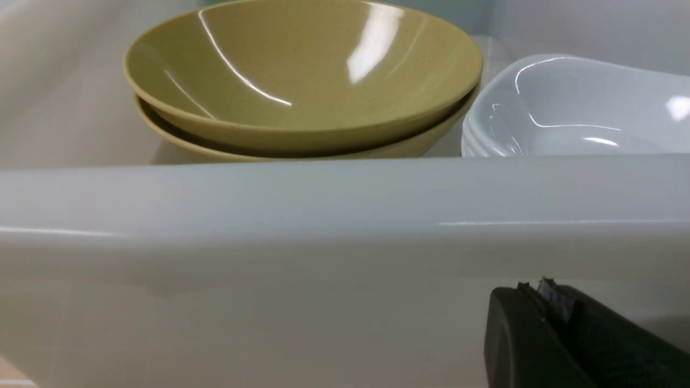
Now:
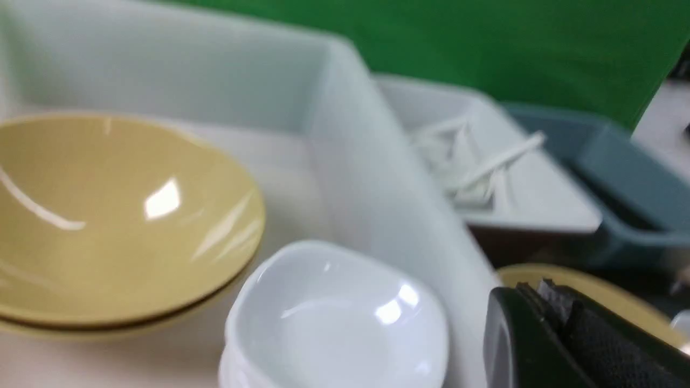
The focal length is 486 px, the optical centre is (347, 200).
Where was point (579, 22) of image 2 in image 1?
out of view
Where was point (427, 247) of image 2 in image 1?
out of view
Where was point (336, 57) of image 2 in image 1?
out of view
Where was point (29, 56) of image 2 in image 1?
out of view
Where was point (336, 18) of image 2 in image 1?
out of view
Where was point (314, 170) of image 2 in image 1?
[510, 51]
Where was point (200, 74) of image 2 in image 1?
out of view
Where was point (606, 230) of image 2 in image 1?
out of view
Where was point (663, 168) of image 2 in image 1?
out of view
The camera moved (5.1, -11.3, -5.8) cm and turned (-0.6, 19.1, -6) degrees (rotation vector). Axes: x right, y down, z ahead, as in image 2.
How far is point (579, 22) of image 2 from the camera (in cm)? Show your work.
In image 1: out of view, so can't triangulate
Depth by eye: about 75.4 cm
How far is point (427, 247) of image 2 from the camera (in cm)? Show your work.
In image 1: out of view, so can't triangulate
Depth by eye: about 35.3 cm
